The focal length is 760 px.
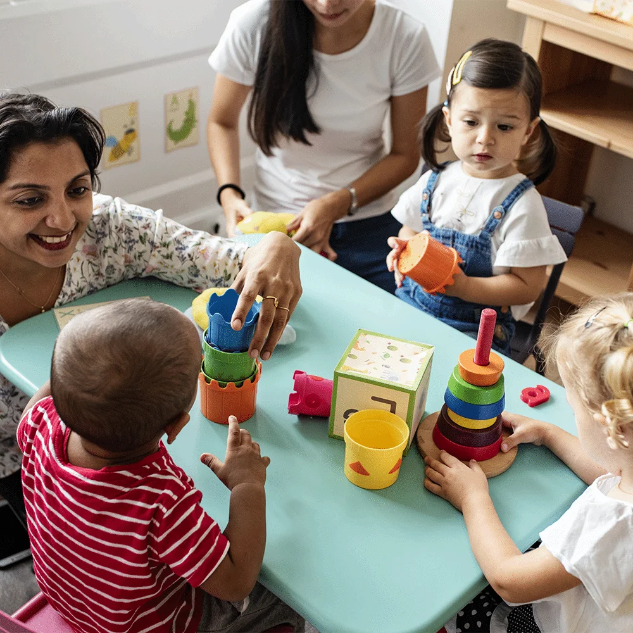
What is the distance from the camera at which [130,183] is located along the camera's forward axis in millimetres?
2766

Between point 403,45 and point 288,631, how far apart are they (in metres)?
1.50

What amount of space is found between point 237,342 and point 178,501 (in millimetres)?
277

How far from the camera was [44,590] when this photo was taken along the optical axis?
1122 millimetres

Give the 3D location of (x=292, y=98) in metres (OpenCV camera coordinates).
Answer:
(-0.06, -0.58, 2.01)

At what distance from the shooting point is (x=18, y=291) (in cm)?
144

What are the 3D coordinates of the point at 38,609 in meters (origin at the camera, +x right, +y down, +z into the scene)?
(-0.43, 0.45, 1.18)

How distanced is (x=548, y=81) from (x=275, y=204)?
0.98 metres

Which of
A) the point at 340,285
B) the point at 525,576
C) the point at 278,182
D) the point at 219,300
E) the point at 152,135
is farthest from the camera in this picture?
the point at 152,135

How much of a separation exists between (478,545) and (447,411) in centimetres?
22

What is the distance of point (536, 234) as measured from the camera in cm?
166

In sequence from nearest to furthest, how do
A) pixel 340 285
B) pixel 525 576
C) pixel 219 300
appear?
pixel 525 576 → pixel 219 300 → pixel 340 285

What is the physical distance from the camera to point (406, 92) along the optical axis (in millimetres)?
2068

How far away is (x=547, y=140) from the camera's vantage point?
1781mm

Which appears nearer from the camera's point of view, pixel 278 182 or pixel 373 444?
pixel 373 444

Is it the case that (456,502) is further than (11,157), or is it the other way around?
(11,157)

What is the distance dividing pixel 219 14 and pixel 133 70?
15.6 inches

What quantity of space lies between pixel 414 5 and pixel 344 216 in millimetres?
970

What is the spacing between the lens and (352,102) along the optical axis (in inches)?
82.0

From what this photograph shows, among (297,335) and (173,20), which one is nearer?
(297,335)

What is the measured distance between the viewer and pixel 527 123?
5.44ft

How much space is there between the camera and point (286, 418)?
47.8 inches

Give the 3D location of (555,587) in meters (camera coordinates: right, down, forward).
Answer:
(0.31, 0.35, 0.98)
